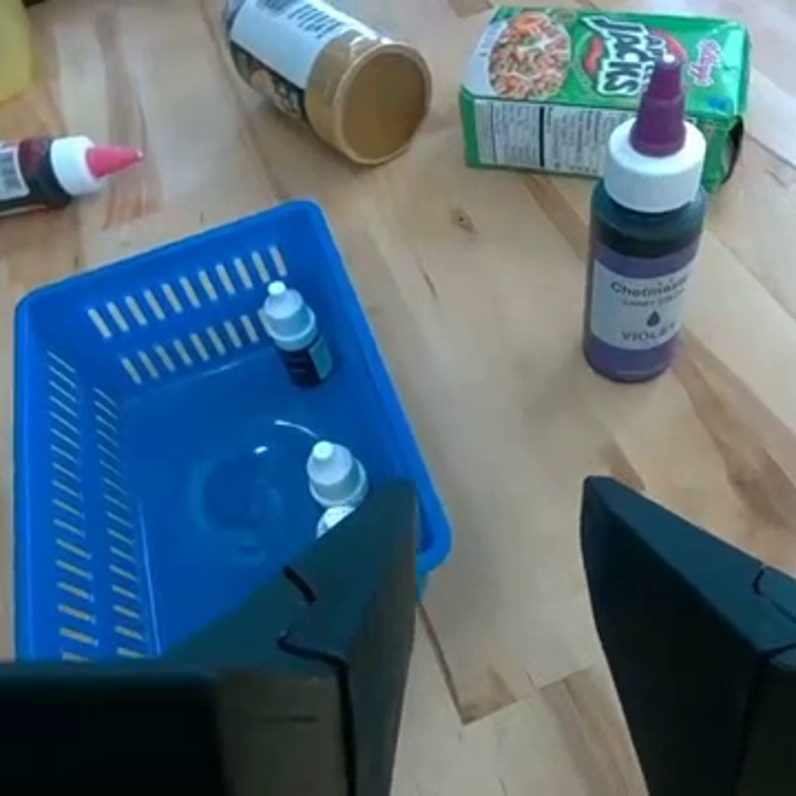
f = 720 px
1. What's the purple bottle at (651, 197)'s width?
roughly 32 mm
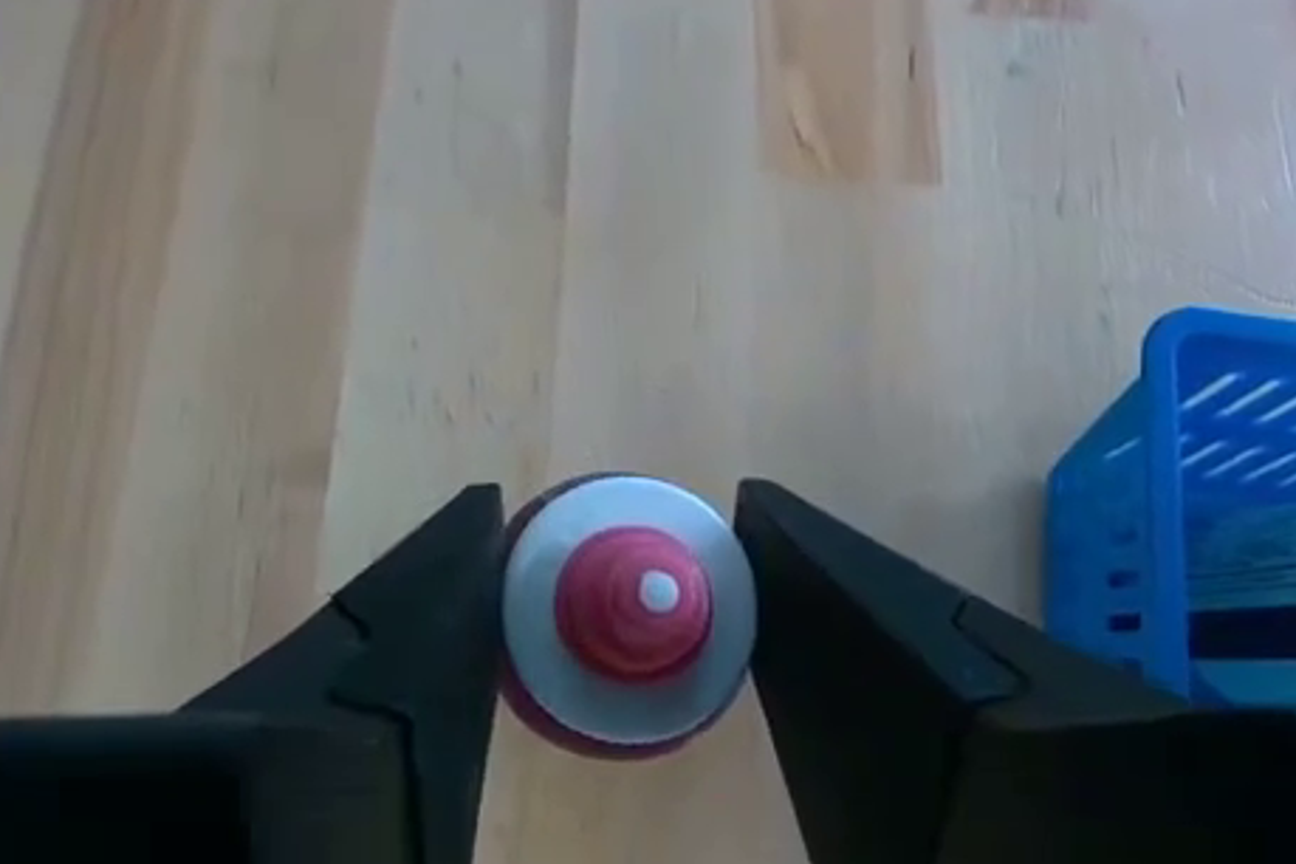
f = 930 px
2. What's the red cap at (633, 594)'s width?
roughly 15 mm
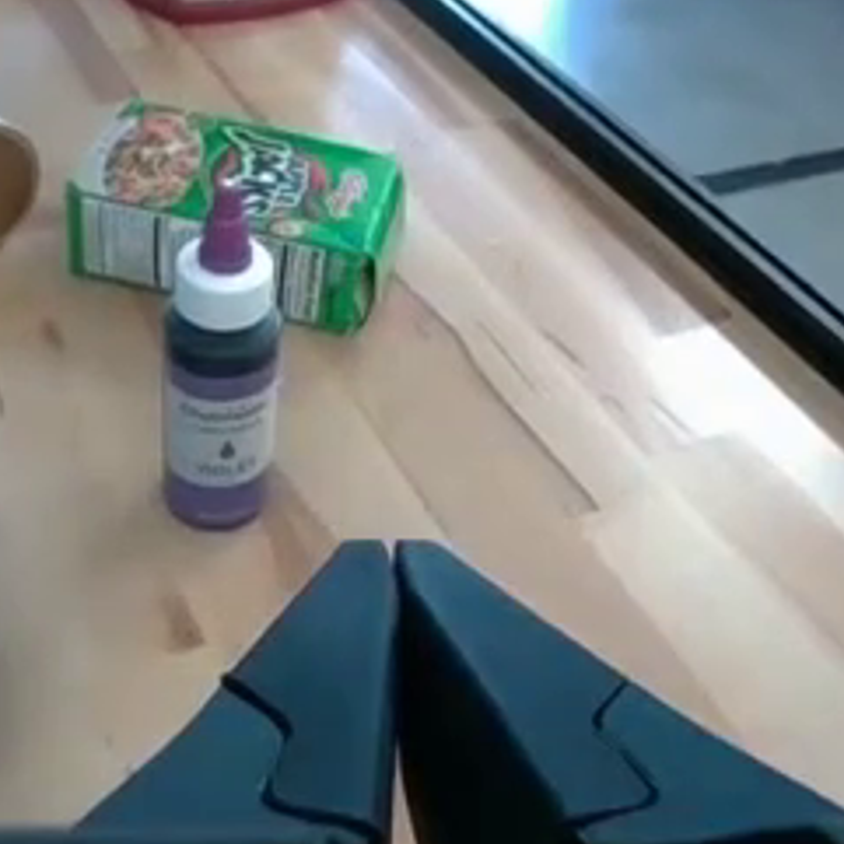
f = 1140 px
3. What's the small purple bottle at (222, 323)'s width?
roughly 31 mm
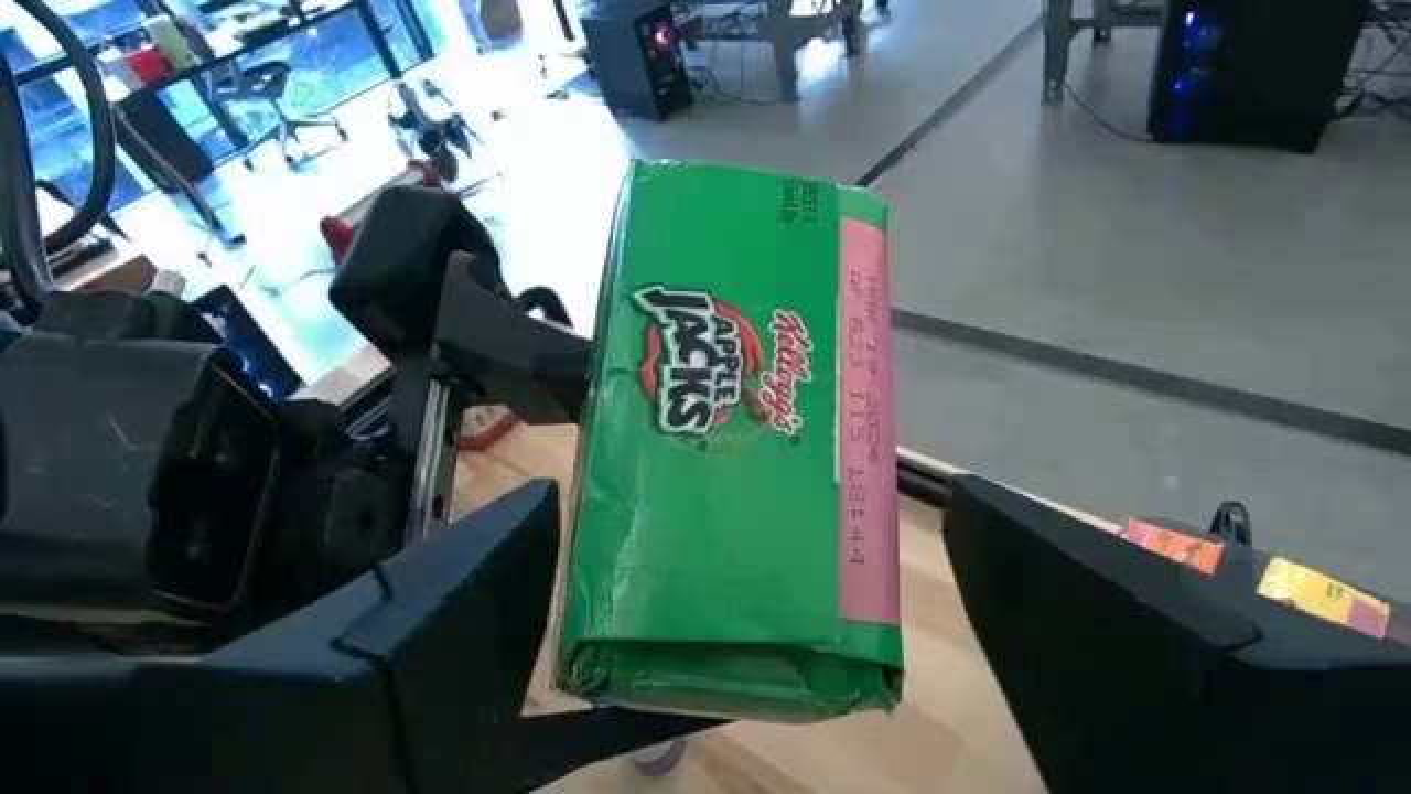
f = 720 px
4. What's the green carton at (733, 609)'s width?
roughly 45 mm
